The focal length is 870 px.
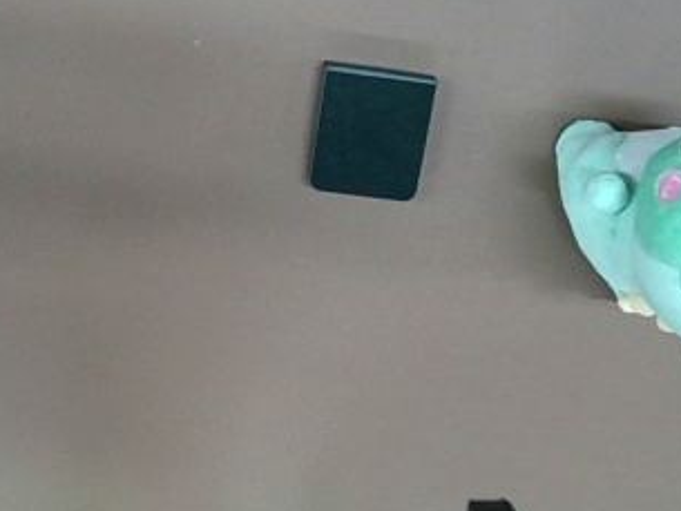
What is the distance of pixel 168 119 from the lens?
55.8cm

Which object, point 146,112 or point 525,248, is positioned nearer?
point 146,112

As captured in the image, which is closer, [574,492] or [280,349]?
[280,349]

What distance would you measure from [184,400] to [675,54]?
41.1cm

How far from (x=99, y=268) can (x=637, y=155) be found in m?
0.355

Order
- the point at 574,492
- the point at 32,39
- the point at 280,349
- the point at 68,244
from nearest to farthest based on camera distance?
1. the point at 32,39
2. the point at 68,244
3. the point at 280,349
4. the point at 574,492

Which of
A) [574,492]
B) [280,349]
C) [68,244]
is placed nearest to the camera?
[68,244]

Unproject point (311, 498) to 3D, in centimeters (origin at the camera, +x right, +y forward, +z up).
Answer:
(-2.4, 67.4, -18.6)

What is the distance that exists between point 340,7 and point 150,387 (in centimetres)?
30.3

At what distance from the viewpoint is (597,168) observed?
0.515 m

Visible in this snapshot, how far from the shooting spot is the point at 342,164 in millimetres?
563

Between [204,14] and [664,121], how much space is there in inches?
12.03

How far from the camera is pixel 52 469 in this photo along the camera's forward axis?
655 mm

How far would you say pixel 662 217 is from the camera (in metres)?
0.444

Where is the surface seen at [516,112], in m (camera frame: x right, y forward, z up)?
(0.114, 0.568, 0.093)

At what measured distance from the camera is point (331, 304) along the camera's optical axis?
613 millimetres

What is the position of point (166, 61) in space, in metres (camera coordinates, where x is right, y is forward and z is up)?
(-0.112, 0.543, 0.125)

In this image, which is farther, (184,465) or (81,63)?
(184,465)

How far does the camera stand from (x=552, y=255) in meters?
0.607

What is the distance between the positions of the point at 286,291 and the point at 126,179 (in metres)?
0.136

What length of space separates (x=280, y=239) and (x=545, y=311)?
0.636 feet

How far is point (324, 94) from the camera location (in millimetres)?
545

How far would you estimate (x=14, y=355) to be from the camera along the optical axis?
61.7cm
